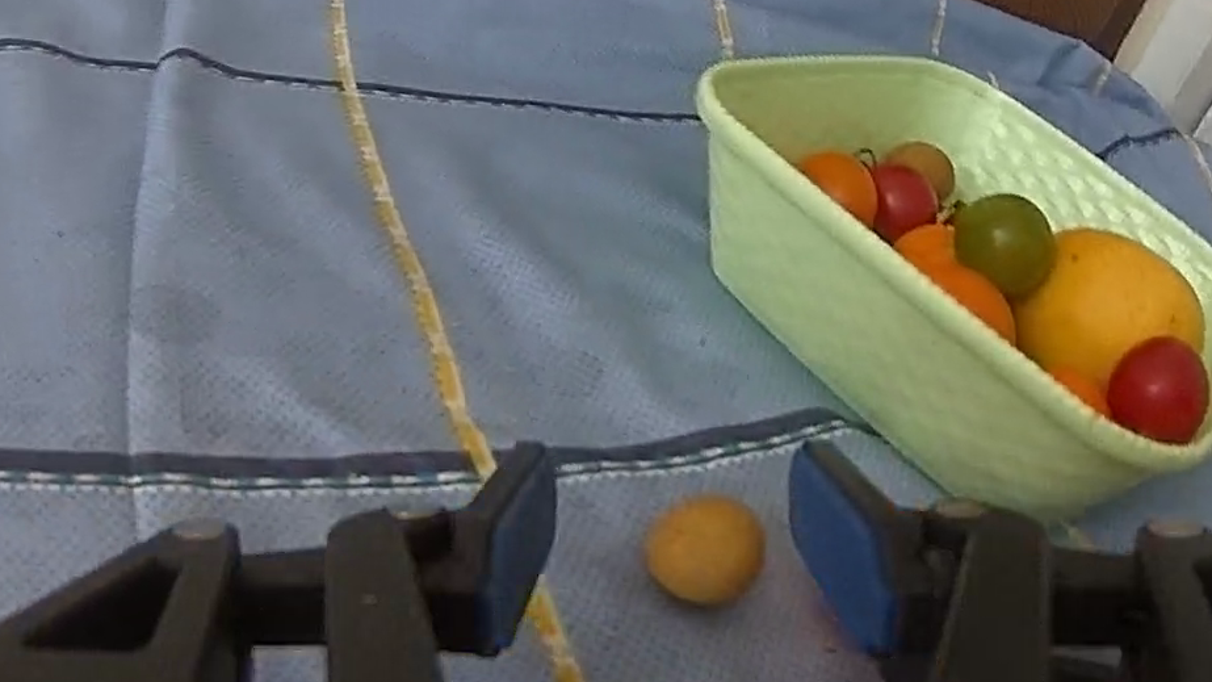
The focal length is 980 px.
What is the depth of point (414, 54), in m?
0.34
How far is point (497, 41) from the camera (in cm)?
36.0
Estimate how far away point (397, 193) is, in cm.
26.4
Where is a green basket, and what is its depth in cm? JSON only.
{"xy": [927, 373], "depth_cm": 23.0}
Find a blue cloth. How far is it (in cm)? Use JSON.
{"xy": [139, 255], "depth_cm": 20.5}
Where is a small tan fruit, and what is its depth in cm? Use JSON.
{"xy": [704, 551], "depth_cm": 18.1}
